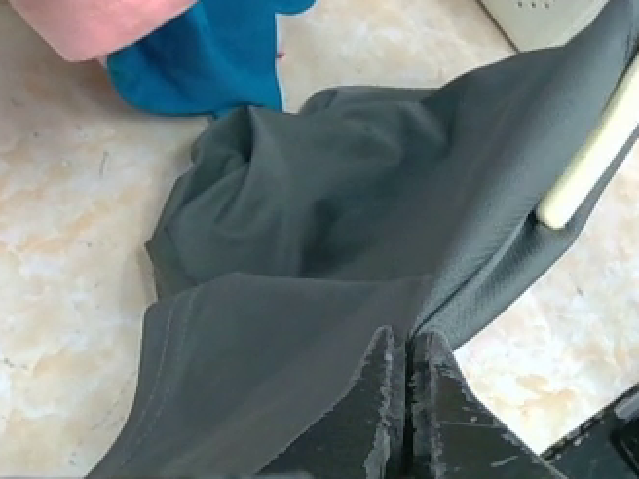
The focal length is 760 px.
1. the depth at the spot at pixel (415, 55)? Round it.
I'd say 66 cm.
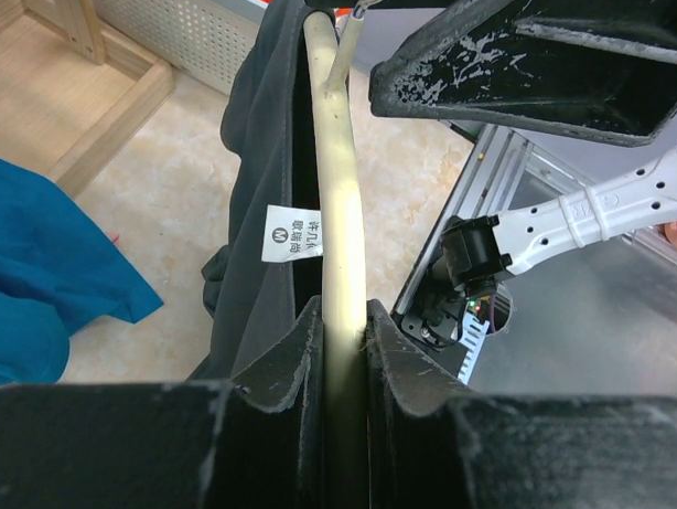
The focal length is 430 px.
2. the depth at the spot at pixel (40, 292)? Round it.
I'd say 44 cm.
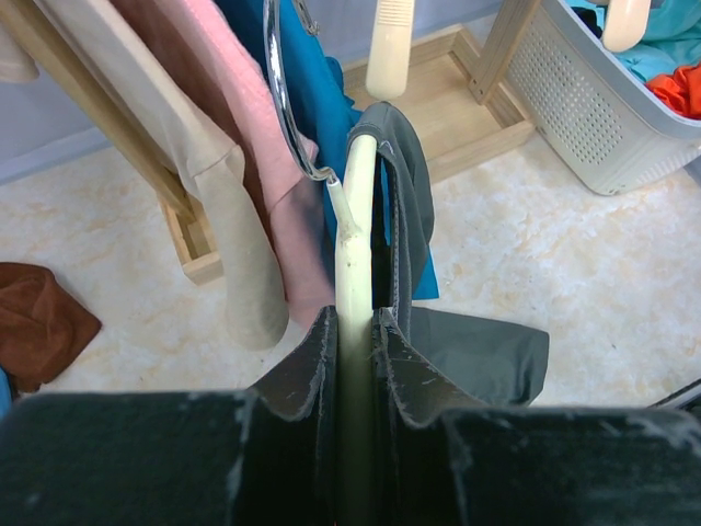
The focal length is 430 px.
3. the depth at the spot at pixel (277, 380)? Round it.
I'd say 9 cm.
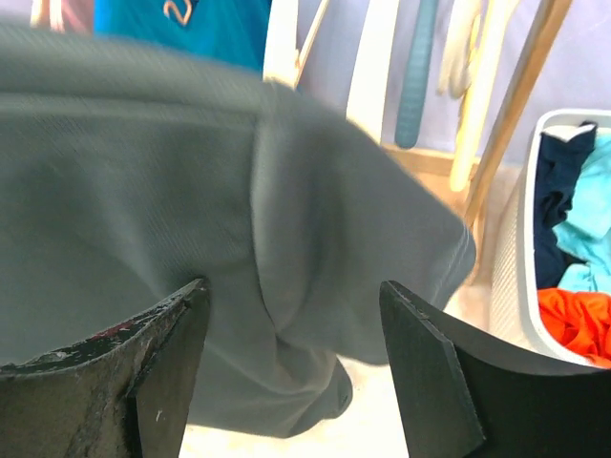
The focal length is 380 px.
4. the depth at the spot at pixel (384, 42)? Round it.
I'd say 23 cm.
